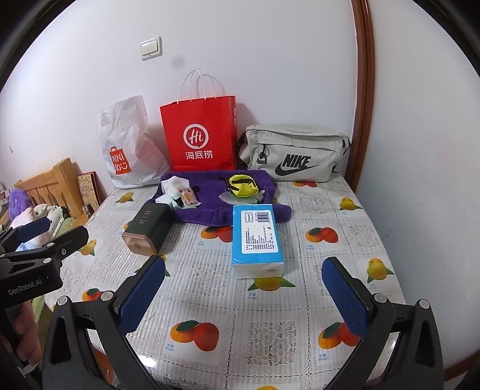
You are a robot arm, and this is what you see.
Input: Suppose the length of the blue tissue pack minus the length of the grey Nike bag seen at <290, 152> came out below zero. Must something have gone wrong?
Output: No
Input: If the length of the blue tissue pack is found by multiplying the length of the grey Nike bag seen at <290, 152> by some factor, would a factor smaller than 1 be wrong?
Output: No
